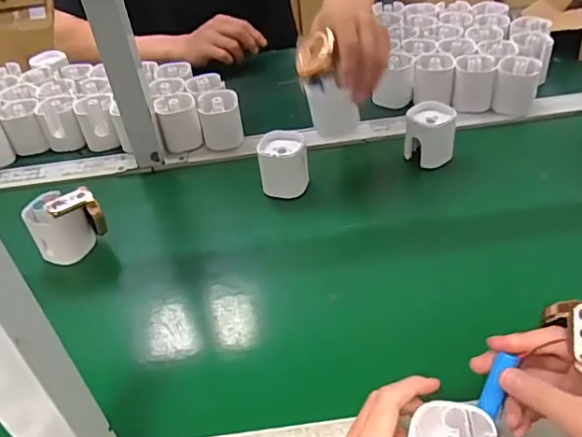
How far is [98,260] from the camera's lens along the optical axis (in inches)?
24.95

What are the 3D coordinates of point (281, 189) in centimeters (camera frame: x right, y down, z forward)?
(-1.2, -3.6, 67.2)

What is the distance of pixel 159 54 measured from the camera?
0.97 meters

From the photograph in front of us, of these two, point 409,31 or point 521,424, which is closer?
point 521,424

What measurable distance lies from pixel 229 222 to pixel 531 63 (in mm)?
474

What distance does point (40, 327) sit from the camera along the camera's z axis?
31.8 cm

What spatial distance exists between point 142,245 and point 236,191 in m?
0.14

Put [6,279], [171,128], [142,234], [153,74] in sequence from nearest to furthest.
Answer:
[6,279], [142,234], [171,128], [153,74]

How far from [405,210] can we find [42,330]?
1.741ft

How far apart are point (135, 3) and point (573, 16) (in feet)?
2.67

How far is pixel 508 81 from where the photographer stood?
0.75m

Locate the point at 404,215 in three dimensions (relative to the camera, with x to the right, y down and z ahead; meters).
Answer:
(0.157, -0.004, 0.749)

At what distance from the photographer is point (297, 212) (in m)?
0.70

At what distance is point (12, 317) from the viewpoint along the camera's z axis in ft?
0.94

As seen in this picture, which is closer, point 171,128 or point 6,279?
point 6,279

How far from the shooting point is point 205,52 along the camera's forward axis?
90.6 centimetres

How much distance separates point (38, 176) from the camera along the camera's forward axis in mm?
761

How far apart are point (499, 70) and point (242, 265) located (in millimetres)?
442

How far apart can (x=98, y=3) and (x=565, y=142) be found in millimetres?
628

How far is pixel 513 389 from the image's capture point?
34.3 cm

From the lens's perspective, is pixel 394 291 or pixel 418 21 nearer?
pixel 394 291

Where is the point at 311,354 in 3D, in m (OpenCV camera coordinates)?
(0.028, 0.180, 0.716)

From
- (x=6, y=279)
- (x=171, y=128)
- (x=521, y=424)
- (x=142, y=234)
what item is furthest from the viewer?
(x=171, y=128)
